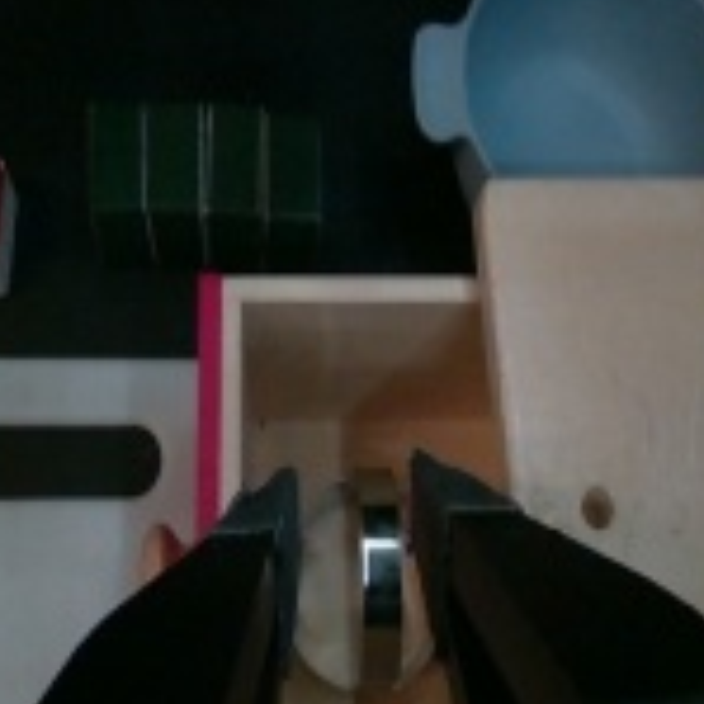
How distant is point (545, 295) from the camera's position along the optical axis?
20.1 centimetres

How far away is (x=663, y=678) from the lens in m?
0.075

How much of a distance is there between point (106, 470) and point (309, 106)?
15.6 cm

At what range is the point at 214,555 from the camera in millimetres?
103

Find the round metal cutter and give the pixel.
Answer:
[356, 583]

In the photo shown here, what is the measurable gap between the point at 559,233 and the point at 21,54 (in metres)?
0.260

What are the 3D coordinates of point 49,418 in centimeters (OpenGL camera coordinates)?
(-12.2, -2.0, -29.0)

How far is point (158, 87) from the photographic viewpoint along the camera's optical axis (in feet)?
1.127

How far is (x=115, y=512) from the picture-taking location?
28.2cm

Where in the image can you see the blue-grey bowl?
(621, 49)

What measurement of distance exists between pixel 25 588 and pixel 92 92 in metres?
0.170

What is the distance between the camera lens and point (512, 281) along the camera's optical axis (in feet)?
0.660

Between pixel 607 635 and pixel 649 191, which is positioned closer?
pixel 607 635

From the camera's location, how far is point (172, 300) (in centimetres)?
31.2

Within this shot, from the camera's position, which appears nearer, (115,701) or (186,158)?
(115,701)

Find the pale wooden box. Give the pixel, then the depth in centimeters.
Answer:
(682, 356), 20.2 centimeters

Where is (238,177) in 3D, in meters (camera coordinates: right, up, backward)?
(-0.044, 0.051, -0.289)

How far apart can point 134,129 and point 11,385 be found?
0.091 metres

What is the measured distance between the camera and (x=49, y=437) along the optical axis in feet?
0.944

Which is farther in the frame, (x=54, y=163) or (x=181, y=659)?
(x=54, y=163)
